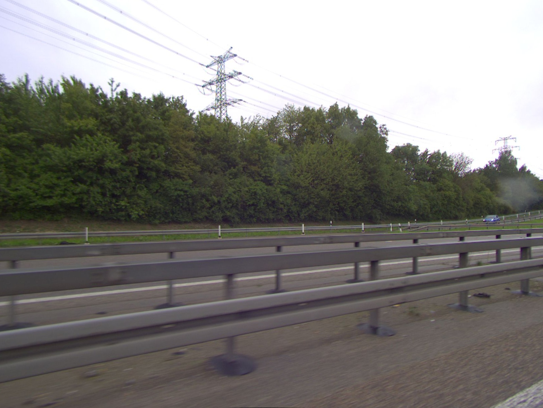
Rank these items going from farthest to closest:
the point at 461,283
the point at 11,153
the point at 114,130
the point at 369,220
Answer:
the point at 369,220 > the point at 114,130 > the point at 11,153 > the point at 461,283

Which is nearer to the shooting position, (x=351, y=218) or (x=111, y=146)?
(x=111, y=146)

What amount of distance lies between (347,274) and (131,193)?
25310mm

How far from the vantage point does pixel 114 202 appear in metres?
28.4

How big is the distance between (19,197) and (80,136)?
6.01 m

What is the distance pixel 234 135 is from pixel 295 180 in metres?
10.0

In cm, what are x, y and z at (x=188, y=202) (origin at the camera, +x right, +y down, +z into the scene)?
(-827, -11, 3301)

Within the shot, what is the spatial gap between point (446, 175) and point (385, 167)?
30030 mm

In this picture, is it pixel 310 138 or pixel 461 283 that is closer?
pixel 461 283

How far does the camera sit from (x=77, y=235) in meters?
24.9

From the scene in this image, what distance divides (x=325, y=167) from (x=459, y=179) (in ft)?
151

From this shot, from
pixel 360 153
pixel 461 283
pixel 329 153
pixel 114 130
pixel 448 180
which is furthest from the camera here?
pixel 448 180

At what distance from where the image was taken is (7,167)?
79.3 ft

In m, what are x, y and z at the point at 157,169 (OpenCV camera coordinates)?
(-11.73, -3.45, 34.34)

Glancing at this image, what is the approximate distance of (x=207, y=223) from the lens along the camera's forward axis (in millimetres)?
33500

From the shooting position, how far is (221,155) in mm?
37670

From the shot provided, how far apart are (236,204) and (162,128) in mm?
10470

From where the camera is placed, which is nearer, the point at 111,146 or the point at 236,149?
the point at 111,146

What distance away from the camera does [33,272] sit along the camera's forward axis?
8.59 metres

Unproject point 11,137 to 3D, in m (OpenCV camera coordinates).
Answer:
(-18.72, -4.62, 23.83)

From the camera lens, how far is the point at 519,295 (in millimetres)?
5953

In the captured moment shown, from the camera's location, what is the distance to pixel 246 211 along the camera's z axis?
120ft

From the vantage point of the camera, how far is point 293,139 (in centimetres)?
5421
